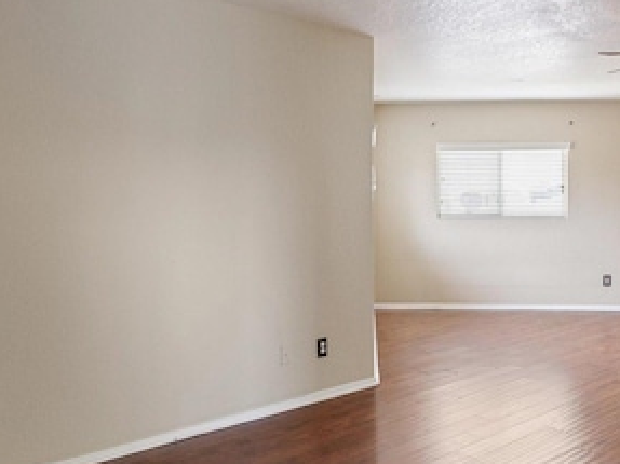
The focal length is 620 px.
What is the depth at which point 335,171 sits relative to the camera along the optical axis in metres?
4.09

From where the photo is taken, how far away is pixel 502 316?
6.84m

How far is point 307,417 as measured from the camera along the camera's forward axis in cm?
378

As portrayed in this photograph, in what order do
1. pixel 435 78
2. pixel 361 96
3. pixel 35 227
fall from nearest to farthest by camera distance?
1. pixel 35 227
2. pixel 361 96
3. pixel 435 78

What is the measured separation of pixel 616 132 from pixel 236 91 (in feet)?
17.5

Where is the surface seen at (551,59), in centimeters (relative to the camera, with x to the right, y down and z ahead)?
(194, -139, 480)

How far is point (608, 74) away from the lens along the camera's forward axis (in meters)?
5.41

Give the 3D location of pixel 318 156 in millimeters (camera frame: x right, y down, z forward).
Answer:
(61, -500, 3988)

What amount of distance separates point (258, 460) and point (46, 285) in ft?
4.41

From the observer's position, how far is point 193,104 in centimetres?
338

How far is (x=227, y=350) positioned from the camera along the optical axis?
3600mm

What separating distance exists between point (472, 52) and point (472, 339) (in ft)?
8.62

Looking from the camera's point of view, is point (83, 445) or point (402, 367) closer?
point (83, 445)

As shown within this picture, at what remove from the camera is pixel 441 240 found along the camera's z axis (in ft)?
24.0

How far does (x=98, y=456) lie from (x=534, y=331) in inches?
172

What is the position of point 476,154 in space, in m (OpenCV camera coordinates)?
(1.98, -0.93, 7.21)

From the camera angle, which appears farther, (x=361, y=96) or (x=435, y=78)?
(x=435, y=78)

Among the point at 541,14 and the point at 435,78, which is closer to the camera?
the point at 541,14

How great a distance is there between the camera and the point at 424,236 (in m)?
7.33

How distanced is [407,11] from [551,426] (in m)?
2.55

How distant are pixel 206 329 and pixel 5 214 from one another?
1.22m

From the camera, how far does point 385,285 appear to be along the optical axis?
7.36 meters

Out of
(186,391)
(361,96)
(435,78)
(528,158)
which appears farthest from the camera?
(528,158)
